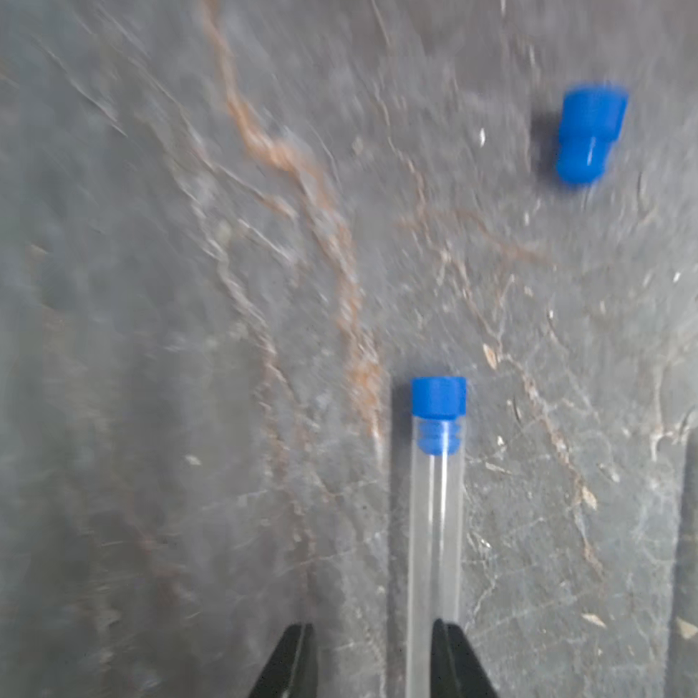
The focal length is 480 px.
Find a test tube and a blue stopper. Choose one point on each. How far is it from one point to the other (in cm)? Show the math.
Test tube: at (437, 392), depth ≈ 13.7 cm
Blue stopper: at (594, 103), depth ≈ 12.5 cm
Offset across the image ≈ 8.1 cm
Depth offset = 13.7 - 12.5 = 1.2 cm
Straight-line distance = sqrt(offset across the image^2 + depth offset^2) = sqrt(8.1^2 + 1.2^2) = 8.2 cm
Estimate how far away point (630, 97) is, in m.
0.134
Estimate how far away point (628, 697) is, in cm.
13.6
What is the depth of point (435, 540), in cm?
14.6
